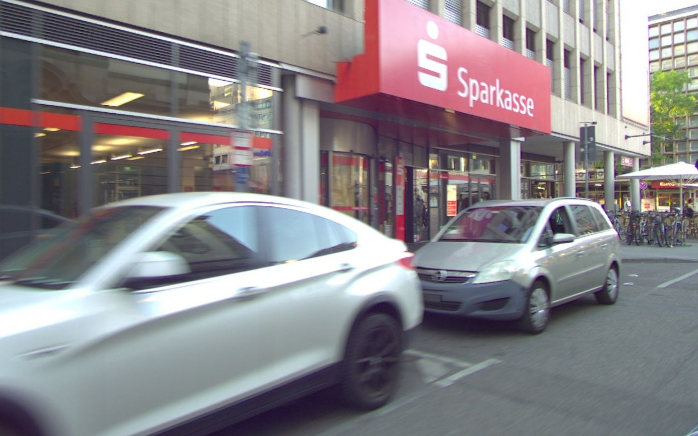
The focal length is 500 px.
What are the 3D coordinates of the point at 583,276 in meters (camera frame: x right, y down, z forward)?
(3.16, 0.75, 7.30)

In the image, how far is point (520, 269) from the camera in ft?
19.9

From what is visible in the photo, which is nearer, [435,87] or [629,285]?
[629,285]

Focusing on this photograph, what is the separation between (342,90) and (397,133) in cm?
543

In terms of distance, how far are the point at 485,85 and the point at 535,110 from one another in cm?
293

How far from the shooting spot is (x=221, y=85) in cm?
894

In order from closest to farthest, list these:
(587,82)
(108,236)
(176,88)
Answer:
1. (108,236)
2. (176,88)
3. (587,82)

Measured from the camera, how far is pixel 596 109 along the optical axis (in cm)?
2247

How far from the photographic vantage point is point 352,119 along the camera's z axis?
1277cm

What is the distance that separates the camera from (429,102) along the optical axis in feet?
36.2

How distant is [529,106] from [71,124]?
12188 mm

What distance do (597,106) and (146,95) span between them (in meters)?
19.6

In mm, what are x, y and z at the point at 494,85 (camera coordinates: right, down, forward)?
(3651, -3255, 13098)

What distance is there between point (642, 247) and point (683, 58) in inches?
1575

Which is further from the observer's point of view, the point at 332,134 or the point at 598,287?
the point at 332,134

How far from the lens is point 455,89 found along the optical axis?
11.7 metres

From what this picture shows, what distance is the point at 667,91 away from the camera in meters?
41.8

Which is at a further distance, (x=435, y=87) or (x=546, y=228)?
(x=435, y=87)

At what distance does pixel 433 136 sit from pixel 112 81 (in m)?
10.6

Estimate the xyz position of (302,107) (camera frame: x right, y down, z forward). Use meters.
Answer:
(-0.97, -2.18, 10.12)

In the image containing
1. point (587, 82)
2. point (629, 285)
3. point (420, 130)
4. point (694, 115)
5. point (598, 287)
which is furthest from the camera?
point (694, 115)

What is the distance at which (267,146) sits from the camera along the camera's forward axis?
9.20m

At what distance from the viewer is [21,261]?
112 inches
